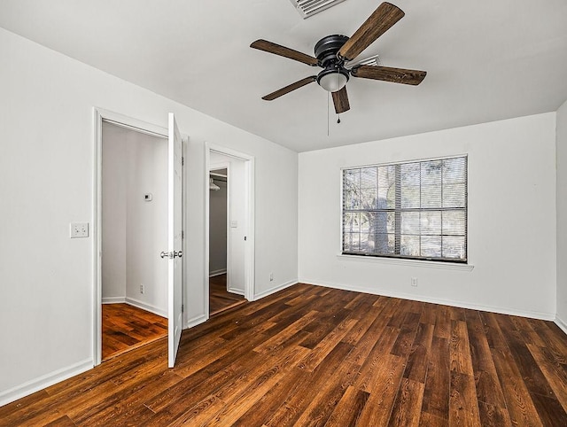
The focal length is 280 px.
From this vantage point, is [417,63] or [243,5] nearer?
[243,5]

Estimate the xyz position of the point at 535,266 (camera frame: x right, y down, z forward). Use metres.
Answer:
(3.03, 0.63, 3.37)

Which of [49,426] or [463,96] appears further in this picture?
[463,96]

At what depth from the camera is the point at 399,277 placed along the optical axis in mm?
4223

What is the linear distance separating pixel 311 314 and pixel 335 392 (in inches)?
59.8

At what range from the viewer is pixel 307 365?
2318mm

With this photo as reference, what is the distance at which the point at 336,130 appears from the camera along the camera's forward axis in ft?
12.9

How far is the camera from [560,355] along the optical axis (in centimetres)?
249

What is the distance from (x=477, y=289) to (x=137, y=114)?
4.49 meters

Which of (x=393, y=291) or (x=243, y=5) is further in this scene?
(x=393, y=291)

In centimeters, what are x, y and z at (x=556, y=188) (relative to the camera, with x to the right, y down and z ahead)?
(317, -29, 325)

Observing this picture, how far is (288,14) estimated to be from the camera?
168 cm

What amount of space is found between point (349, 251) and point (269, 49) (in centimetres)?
368

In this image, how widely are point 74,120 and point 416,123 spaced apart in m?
3.69

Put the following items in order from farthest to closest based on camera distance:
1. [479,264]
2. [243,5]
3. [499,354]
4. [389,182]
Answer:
1. [389,182]
2. [479,264]
3. [499,354]
4. [243,5]

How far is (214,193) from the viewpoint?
6.01 meters

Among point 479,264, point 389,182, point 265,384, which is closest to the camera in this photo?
point 265,384

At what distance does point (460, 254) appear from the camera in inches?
152

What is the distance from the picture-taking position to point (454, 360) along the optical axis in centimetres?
241

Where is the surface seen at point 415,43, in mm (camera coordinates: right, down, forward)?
(928, -1189, 1966)

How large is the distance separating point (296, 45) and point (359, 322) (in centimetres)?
289

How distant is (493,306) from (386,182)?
215 cm

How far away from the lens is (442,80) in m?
2.50
